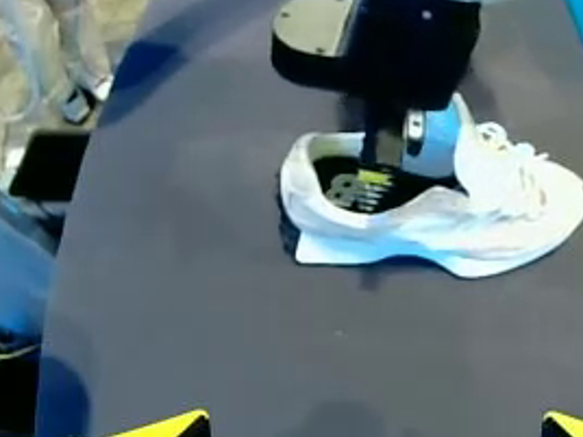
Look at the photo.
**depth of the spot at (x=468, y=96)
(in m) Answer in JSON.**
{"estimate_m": 0.493}

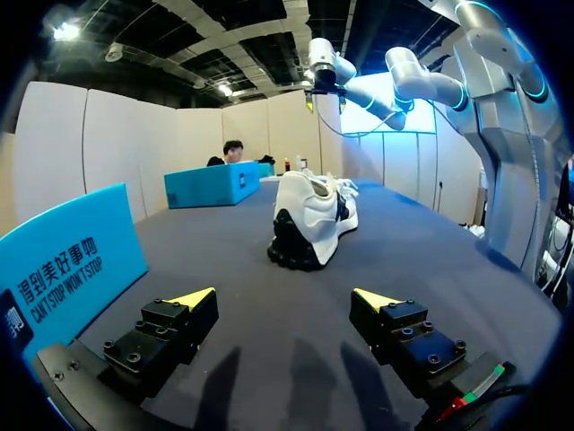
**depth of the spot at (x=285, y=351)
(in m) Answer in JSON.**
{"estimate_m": 0.126}

